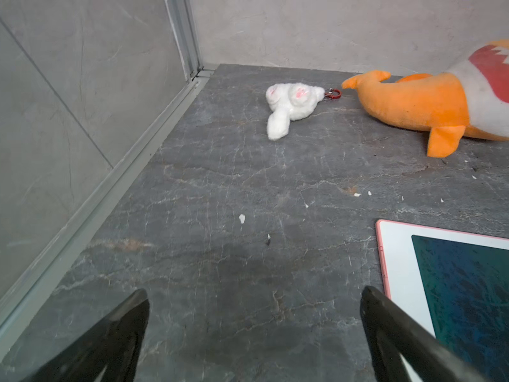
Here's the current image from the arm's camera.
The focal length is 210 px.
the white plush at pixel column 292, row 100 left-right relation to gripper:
right
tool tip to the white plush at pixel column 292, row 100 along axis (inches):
9.7
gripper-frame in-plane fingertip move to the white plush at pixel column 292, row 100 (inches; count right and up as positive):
2.1, 2.1
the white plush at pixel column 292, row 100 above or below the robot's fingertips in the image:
above
